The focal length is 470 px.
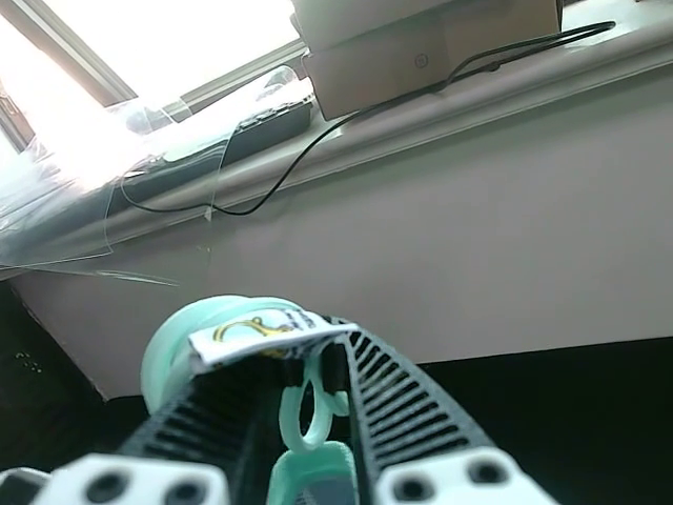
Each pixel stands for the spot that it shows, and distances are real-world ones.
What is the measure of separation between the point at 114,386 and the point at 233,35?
21.74 inches

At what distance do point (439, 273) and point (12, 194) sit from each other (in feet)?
1.562

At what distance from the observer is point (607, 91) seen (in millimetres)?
292

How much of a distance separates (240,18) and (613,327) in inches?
25.68

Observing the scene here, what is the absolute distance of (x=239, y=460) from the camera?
8.5 centimetres

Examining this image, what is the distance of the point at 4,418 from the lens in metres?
0.593

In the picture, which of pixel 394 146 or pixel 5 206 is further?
pixel 5 206

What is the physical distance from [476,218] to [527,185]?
1.75 inches

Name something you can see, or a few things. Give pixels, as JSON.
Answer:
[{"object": "mint pull ring", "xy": [305, 410]}]

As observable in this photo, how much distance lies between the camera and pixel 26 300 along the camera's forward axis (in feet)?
1.990

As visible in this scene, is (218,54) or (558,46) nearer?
(558,46)

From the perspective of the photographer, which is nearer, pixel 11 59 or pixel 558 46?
pixel 558 46

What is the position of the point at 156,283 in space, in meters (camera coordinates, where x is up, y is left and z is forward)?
(-0.033, 0.207, 0.512)

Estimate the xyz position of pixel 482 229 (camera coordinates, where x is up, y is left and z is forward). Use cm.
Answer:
(1.8, -10.5, 37.2)

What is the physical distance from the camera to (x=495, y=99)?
30.3 cm

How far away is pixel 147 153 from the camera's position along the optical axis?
0.493 metres

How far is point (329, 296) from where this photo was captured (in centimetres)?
45.8

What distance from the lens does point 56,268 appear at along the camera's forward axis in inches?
18.32
